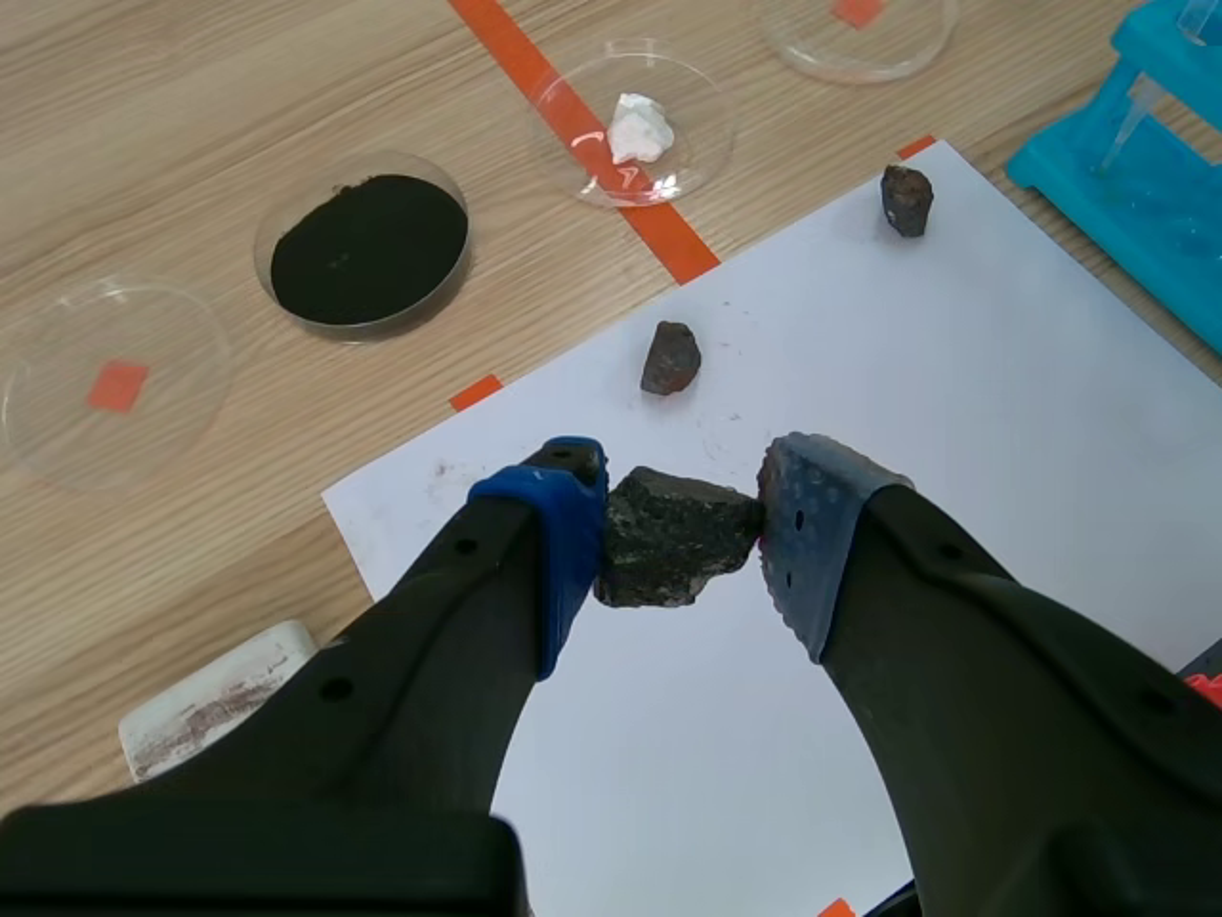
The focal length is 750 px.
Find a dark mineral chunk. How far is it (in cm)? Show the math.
Location: (676, 530)
Edge pixels: (606, 531), (742, 564)
Apparent size = sqrt((742 - 606)^2 + (564 - 531)^2) = 140 px
Actual size ≈ 2.7 cm
Distance from the camera = focal length * actual size / apparent size = 750 * 2.7 / 140 = 14.5 cm
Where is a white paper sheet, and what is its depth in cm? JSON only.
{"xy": [690, 774], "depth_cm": 22.9}
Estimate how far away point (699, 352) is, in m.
0.275
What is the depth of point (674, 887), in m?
0.218
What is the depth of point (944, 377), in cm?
27.8
